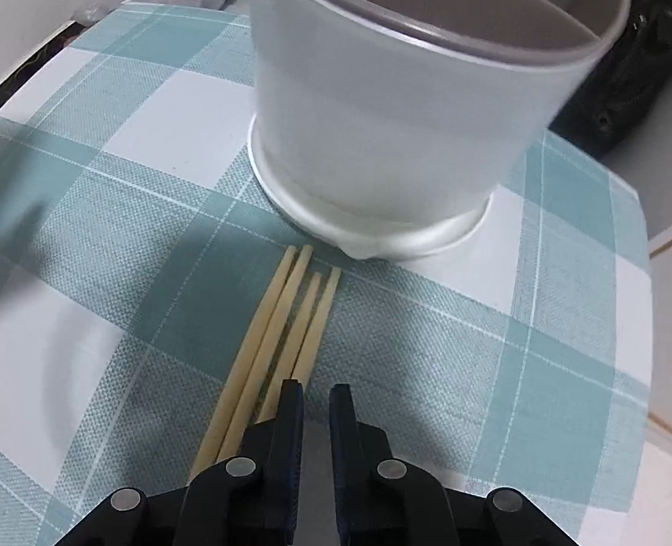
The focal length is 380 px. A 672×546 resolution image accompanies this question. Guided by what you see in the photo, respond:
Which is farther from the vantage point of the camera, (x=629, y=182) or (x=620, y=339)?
(x=629, y=182)

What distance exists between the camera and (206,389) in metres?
0.122

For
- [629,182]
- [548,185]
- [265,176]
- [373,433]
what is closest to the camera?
[373,433]

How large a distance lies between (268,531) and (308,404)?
6.7cm

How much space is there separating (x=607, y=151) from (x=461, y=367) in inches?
14.71

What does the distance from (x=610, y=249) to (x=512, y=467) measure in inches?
5.77

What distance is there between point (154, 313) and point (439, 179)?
11.1 cm

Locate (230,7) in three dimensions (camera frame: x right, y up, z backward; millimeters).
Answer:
(-306, 816, -903)

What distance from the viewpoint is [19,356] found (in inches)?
4.34

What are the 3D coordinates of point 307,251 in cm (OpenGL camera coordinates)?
(-1.1, 0.8, -14.8)

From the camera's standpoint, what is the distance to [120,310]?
0.128 m

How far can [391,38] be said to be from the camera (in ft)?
0.211

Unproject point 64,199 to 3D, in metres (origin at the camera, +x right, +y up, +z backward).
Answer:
(-0.127, 0.037, -0.142)

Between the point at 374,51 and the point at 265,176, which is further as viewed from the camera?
the point at 265,176

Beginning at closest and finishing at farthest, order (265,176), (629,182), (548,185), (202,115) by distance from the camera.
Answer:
(265,176)
(202,115)
(548,185)
(629,182)

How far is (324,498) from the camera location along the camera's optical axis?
0.370 ft

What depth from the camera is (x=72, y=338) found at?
119 millimetres

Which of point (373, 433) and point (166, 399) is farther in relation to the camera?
point (166, 399)

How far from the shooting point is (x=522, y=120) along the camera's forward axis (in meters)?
0.083

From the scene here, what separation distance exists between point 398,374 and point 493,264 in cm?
7.1

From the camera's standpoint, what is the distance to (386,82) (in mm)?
76

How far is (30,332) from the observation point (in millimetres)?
115

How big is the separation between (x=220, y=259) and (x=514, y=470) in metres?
0.148
